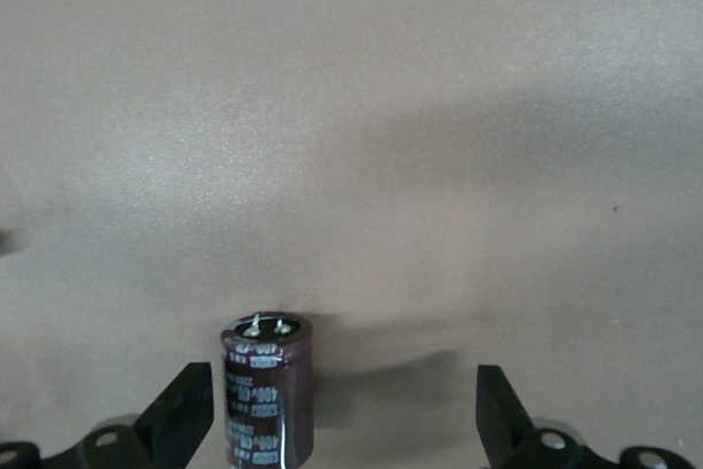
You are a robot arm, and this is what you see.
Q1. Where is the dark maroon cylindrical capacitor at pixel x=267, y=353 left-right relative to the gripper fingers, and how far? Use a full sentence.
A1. Lining my fingers up with the dark maroon cylindrical capacitor at pixel x=267, y=353 takes a sideways move of 22 millimeters to the left.

